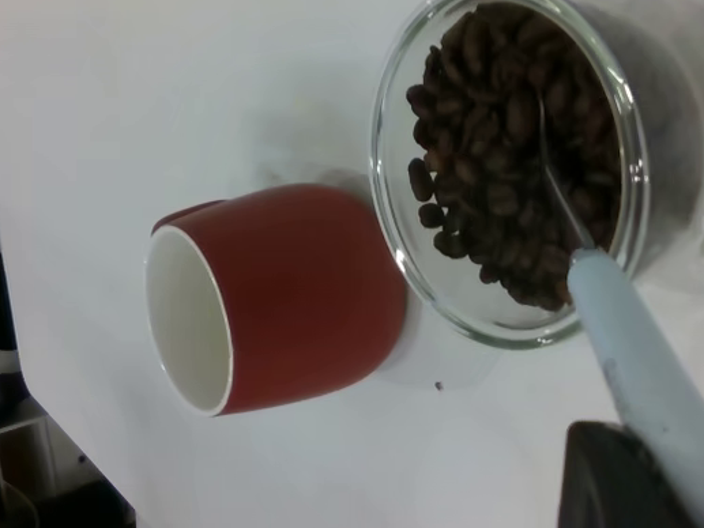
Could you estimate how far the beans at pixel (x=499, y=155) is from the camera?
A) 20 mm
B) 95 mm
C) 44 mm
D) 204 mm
D

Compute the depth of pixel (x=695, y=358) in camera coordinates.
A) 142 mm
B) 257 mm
B

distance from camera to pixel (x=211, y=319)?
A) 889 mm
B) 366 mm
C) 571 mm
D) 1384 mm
B

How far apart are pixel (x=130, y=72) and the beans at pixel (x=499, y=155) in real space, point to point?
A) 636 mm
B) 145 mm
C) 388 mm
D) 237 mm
C

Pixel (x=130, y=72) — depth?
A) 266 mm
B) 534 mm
B

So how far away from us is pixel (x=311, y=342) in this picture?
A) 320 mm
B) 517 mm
A

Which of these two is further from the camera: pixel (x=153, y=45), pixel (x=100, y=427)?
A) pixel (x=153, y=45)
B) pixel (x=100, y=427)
B

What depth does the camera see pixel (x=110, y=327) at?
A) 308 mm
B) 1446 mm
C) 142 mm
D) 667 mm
D

